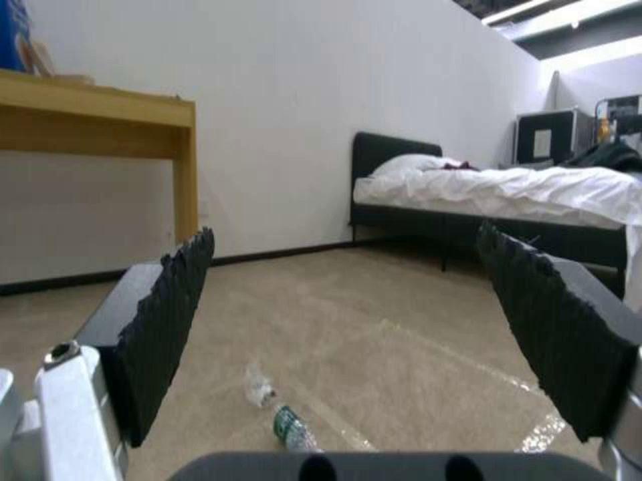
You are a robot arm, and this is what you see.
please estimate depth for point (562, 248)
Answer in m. 1.8
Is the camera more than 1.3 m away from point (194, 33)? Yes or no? Yes.
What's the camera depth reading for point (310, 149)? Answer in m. 2.8
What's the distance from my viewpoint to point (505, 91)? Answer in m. 4.8
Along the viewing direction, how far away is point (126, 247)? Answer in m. 2.0
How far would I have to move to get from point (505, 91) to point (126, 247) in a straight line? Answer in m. 5.1
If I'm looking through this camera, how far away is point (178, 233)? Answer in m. 2.1
